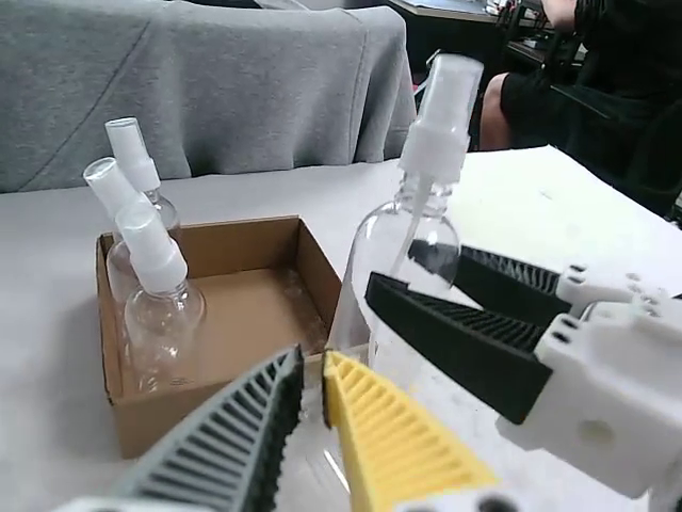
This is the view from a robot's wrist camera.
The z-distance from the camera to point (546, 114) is 147.3 cm.
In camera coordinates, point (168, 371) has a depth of 29.8 cm.
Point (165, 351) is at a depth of 28.3 cm.
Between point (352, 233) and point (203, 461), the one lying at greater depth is point (352, 233).
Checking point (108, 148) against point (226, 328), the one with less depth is point (226, 328).
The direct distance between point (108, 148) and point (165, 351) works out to 26.1 cm.
